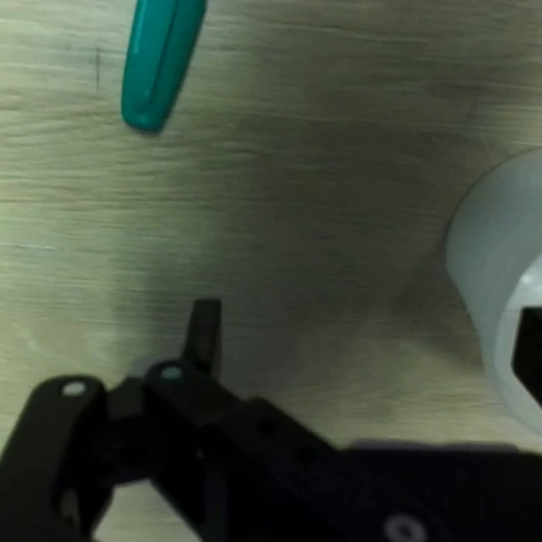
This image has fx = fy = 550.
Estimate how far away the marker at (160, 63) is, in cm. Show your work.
Real size: about 2.2 cm
Edge pixels: (126, 57), (187, 69)
Apparent size = sqrt((187 - 126)^2 + (69 - 57)^2) = 62 px
Distance from the camera = focal length * real size / apparent size = 550 * 2.2 / 62 = 19.5 cm
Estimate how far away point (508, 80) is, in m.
0.223
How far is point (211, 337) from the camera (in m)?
0.134
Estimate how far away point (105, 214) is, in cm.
23.5
